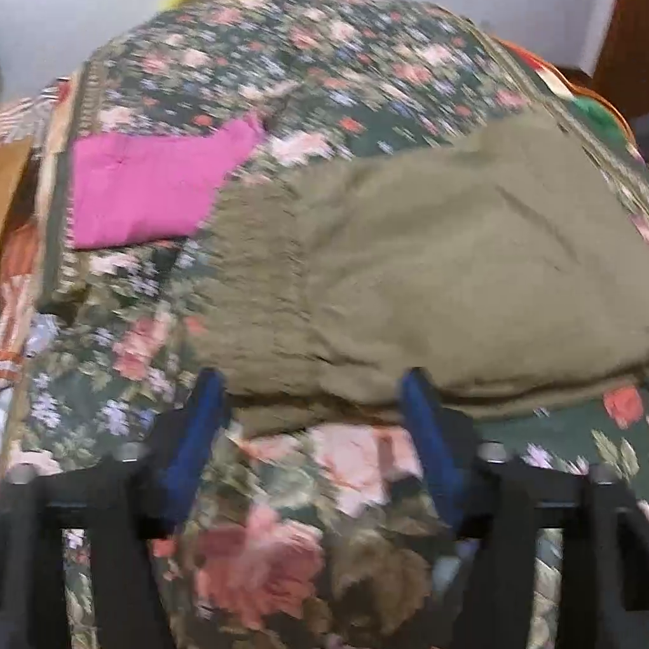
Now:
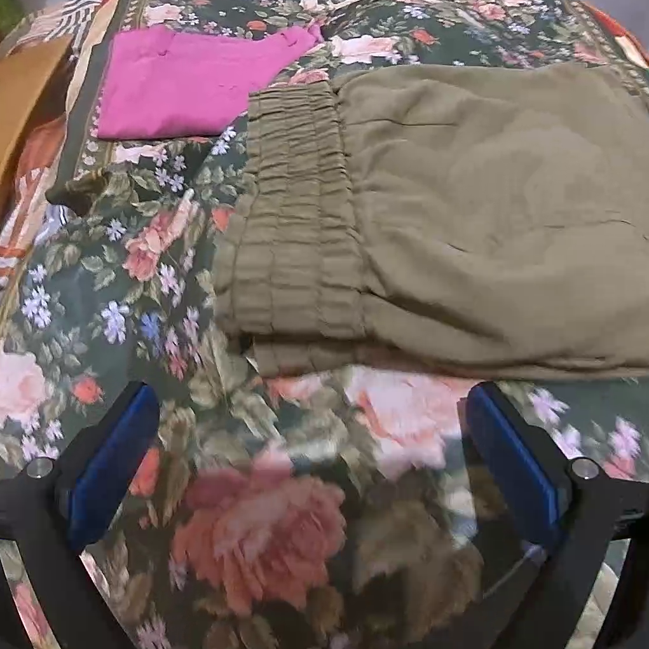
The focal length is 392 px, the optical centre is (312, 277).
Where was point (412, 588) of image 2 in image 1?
[378, 593]
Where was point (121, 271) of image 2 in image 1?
[115, 372]
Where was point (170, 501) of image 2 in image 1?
[188, 555]
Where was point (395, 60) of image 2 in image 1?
[327, 154]
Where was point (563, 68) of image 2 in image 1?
[487, 127]
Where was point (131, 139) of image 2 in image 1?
[104, 248]
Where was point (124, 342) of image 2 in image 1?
[127, 434]
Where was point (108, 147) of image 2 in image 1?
[84, 256]
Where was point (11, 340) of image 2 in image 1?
[26, 440]
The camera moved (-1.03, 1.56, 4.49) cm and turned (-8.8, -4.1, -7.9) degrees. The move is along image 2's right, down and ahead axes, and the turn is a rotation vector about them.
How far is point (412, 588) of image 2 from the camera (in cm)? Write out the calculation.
Match in image 1: (378, 593)
Lens distortion: too large to triangulate
Depth ≈ 8.3 cm
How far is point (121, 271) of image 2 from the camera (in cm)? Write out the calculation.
Match in image 1: (115, 372)
Lens distortion: too large to triangulate
Depth ≈ 25.8 cm
